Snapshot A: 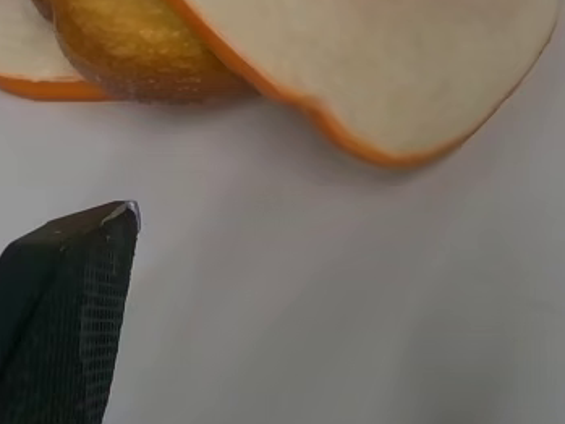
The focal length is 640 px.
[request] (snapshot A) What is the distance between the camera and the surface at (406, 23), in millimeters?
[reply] 161 millimetres
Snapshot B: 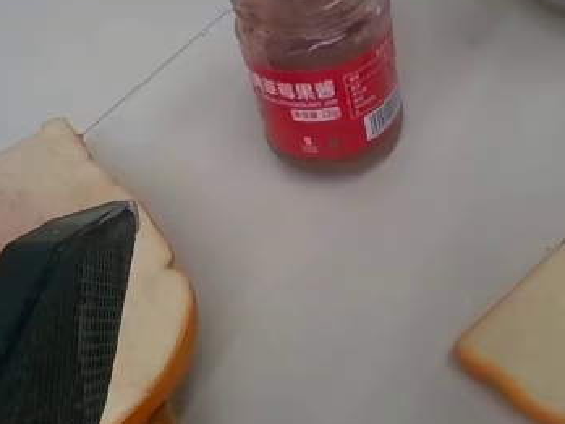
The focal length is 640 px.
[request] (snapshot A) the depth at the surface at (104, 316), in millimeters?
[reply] 87 millimetres
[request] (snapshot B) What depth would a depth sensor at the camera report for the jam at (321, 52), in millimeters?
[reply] 204 millimetres
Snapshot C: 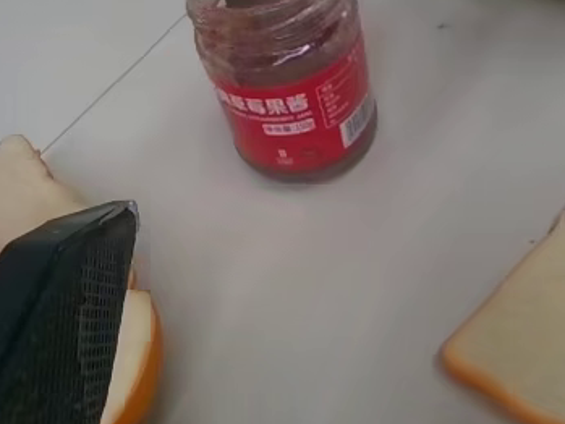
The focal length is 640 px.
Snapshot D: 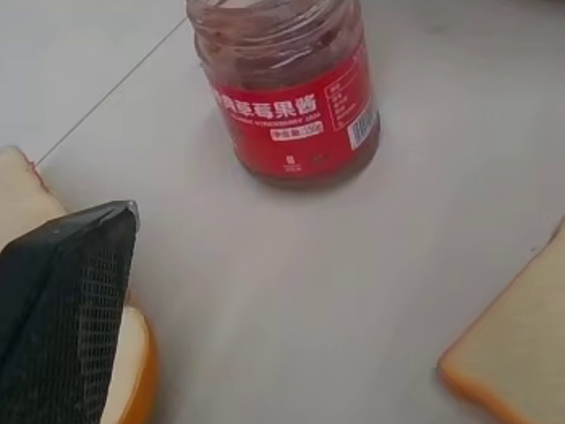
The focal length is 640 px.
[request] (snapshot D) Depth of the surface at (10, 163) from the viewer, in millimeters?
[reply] 241 millimetres
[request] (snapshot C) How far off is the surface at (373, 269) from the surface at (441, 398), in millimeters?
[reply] 49 millimetres
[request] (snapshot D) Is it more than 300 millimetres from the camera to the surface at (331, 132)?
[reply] no
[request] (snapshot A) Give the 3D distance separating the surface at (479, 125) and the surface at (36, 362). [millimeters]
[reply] 131 millimetres
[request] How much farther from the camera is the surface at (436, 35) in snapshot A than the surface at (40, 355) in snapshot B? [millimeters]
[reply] 95 millimetres
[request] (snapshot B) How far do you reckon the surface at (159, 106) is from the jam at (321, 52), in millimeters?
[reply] 123 millimetres
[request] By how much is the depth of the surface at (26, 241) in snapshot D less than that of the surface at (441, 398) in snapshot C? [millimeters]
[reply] 112 millimetres
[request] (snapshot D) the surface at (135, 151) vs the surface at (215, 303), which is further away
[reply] the surface at (135, 151)
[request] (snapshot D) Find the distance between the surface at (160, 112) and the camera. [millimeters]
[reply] 292 millimetres
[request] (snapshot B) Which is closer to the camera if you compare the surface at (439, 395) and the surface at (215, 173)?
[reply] the surface at (439, 395)
